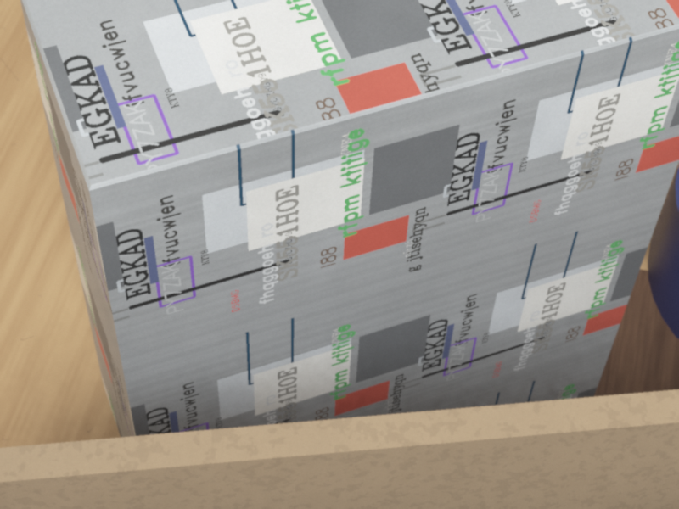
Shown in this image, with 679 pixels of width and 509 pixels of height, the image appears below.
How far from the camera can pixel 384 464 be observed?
316 millimetres

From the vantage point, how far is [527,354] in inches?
18.13

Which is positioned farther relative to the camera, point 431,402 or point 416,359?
point 431,402

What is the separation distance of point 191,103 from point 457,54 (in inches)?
2.52

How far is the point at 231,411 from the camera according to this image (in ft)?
1.373

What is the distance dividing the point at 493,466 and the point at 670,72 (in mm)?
112

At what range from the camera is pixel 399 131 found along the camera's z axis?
338 mm

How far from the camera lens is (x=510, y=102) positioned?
345 mm

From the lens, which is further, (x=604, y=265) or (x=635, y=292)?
(x=635, y=292)

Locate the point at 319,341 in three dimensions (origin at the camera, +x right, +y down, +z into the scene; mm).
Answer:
(-6, 25, 404)

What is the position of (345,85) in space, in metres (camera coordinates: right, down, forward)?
(0.001, -0.039, 0.332)

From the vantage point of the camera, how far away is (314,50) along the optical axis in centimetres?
33.8

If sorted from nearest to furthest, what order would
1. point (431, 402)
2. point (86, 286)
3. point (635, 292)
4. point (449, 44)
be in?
1. point (449, 44)
2. point (86, 286)
3. point (431, 402)
4. point (635, 292)

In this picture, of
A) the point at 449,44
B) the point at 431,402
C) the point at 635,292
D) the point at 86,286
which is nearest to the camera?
the point at 449,44

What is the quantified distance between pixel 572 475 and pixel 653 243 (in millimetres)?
222

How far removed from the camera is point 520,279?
419 mm

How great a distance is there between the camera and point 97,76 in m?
0.331

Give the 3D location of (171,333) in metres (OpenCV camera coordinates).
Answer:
(-0.044, 0.021, 0.372)

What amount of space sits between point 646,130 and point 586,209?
32mm

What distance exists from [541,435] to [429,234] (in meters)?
0.084

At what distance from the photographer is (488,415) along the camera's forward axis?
12.38 inches

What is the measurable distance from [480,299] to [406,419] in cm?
11.2

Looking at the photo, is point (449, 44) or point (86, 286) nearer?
point (449, 44)
